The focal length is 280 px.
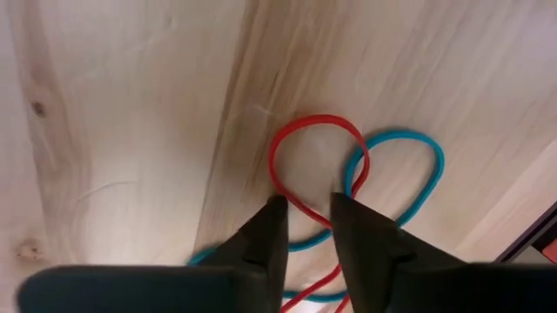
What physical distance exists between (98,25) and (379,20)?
0.222 ft

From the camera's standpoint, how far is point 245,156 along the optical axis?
0.088 metres

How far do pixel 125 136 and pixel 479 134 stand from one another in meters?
0.121

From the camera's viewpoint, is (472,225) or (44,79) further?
(472,225)

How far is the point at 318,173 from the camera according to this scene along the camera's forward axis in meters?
0.099

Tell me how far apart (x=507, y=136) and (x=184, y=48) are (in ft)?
0.401

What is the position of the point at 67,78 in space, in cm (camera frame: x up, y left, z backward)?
(1.9, 5.0, -6.5)

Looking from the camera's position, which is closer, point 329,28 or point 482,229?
point 329,28

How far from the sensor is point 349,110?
0.088 metres

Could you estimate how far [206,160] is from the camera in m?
0.086

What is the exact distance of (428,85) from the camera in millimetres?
89

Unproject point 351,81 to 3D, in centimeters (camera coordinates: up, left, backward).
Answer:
(2.3, -2.1, -8.2)

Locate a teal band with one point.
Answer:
[442, 164]

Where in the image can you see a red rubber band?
[313, 148]

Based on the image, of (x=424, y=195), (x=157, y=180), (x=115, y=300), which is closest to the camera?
(x=115, y=300)

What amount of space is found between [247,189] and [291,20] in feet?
0.176

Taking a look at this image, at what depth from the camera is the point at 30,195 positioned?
3.14 inches

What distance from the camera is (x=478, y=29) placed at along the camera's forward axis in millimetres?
82

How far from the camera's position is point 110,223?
9.2 cm
